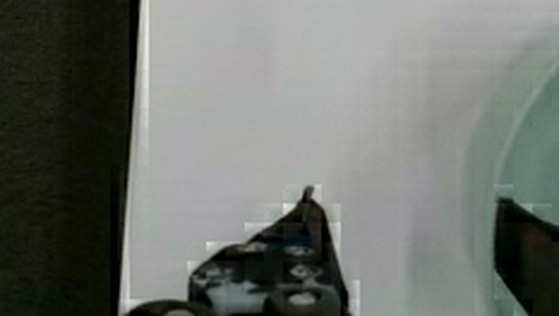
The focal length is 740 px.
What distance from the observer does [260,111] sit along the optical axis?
20.6 centimetres

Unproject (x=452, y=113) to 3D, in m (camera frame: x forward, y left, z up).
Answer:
(0.212, -0.049, 0.013)

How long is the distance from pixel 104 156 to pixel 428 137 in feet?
2.49

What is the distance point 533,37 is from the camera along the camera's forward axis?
21.0cm

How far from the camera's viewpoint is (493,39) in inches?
8.27

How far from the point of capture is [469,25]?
0.21 m

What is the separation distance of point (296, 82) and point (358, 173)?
0.103 feet

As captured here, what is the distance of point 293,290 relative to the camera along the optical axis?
0.379ft

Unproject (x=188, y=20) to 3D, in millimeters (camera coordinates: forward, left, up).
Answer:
(200, 25, 38)

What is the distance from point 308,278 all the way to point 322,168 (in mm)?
90

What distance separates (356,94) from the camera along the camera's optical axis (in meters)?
0.21

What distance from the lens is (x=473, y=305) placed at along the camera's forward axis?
21.6 centimetres

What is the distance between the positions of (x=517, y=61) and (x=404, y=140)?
0.129 feet

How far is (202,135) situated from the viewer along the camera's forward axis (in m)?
0.20

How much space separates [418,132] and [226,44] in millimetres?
60

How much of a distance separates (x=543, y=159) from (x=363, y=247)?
56mm

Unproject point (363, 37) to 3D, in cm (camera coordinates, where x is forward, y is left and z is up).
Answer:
(20.7, -2.4, 3.4)

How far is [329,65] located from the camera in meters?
0.21
